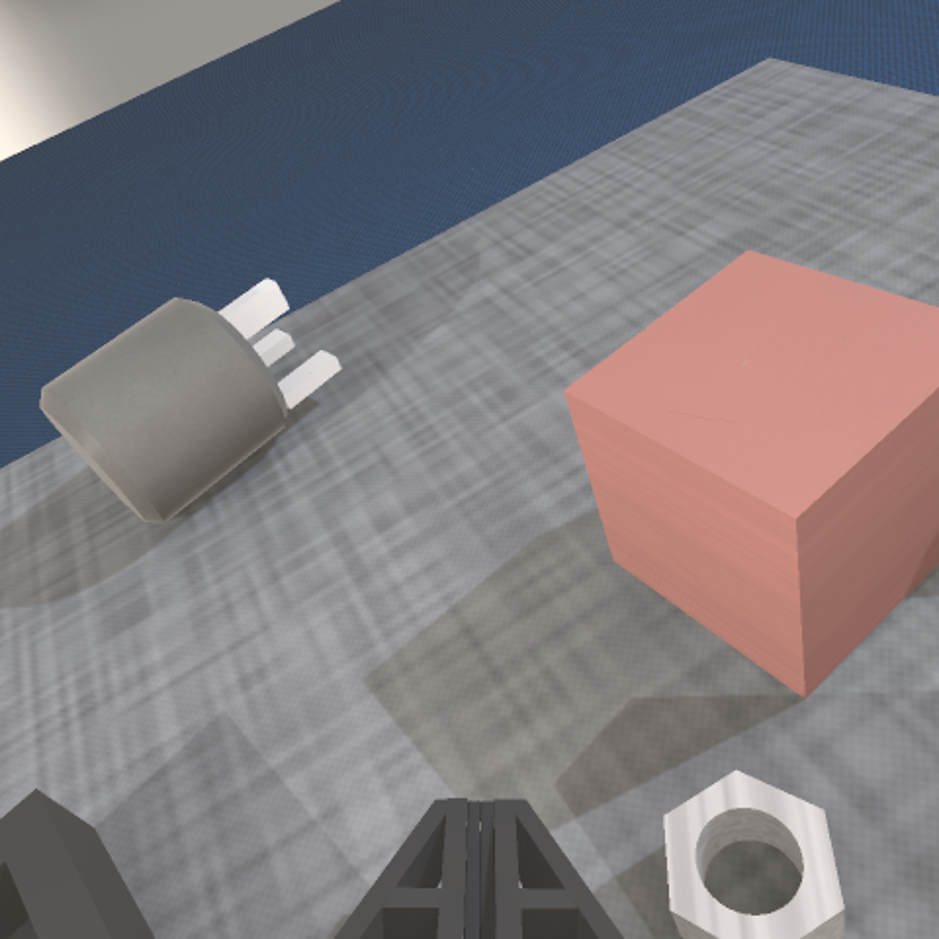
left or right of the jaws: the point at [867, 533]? right
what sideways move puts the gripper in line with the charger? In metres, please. left 0.064
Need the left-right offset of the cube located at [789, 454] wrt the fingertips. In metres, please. right 0.038
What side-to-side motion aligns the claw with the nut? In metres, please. right 0.036
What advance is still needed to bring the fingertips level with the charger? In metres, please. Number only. 0.083
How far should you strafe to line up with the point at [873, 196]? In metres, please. right 0.096
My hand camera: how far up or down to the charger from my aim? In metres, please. up 0.036
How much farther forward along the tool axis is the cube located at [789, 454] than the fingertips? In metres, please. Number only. 0.008
